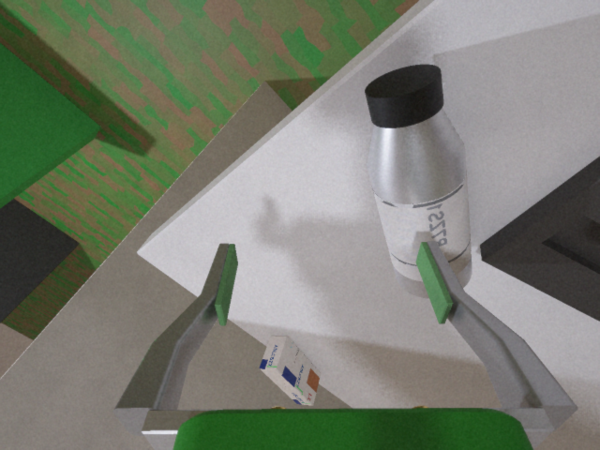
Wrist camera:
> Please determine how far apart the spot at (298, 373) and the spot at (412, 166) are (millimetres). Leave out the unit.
296
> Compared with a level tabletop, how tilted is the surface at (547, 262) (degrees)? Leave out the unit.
0
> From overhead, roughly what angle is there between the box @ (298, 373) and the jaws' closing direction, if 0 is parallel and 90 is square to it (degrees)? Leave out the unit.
62
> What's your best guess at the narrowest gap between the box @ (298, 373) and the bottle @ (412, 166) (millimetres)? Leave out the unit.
187
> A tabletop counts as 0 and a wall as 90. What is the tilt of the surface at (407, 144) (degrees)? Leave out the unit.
21
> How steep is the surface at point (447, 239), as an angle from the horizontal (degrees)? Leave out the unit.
32
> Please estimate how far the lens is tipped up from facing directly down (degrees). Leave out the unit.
47
